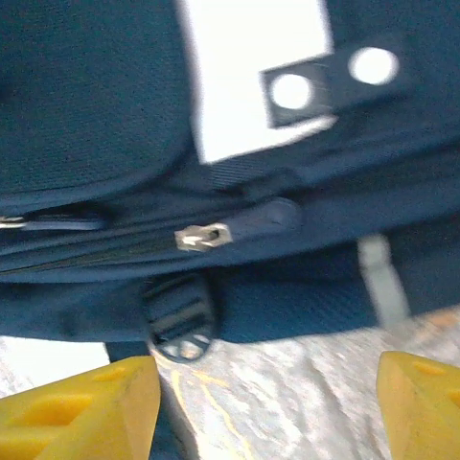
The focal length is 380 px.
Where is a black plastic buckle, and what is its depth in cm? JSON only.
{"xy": [180, 307], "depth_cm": 15.8}
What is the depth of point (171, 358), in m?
0.16
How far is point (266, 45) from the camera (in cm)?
15.5
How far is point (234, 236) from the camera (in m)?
0.15
